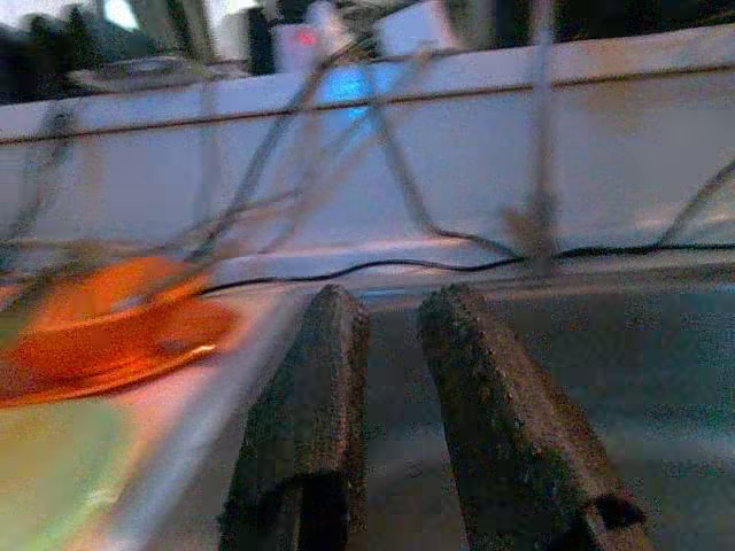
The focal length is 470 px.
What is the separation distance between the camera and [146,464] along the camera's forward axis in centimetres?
21.8

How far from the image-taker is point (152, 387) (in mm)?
304

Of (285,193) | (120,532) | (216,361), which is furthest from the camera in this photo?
(285,193)

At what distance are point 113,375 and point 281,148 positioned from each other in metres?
0.294

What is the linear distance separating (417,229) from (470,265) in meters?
0.072

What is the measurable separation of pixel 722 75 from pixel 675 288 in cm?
22.8

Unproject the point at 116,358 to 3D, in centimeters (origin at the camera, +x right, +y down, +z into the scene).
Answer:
(-18.0, 6.6, 33.4)

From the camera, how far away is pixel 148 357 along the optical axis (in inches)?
13.51

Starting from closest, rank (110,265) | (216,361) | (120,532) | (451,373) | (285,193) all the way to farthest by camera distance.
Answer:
(451,373)
(120,532)
(216,361)
(110,265)
(285,193)

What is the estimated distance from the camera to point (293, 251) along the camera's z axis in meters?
0.543

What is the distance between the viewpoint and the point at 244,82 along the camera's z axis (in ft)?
1.593

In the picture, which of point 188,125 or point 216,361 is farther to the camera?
point 188,125

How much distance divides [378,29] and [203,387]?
377 mm

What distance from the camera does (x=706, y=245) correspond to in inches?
20.04

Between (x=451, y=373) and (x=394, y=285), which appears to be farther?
(x=394, y=285)

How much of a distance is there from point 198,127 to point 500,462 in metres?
0.526

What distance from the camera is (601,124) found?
0.487 m

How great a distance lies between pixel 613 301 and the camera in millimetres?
442

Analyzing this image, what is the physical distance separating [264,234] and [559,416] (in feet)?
1.658

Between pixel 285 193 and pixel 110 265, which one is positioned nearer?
pixel 110 265

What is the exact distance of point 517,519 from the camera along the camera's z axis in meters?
0.060

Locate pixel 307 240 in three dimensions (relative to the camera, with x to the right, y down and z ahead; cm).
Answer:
(-6.8, -3.1, 54.2)

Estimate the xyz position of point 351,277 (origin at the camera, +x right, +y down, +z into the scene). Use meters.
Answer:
(-0.016, 0.011, 0.529)
